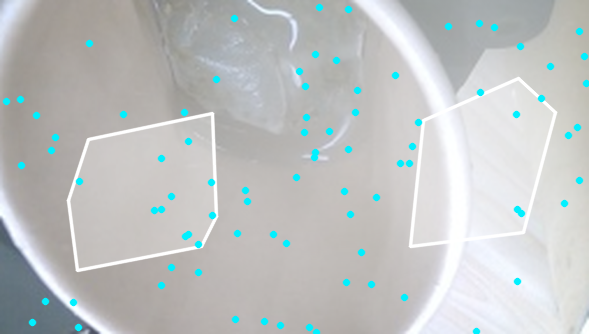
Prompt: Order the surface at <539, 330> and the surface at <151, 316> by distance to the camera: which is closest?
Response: the surface at <151, 316>

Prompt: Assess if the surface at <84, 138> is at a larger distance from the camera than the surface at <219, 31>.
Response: nope

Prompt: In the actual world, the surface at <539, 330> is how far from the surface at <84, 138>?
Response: roughly 0.314 meters

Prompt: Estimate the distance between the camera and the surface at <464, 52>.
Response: roughly 0.071 meters

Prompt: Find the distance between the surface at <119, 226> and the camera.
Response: roughly 0.090 meters

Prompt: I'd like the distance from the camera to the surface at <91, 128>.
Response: roughly 0.087 meters

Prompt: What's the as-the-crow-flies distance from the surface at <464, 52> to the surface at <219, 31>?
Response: roughly 0.060 meters

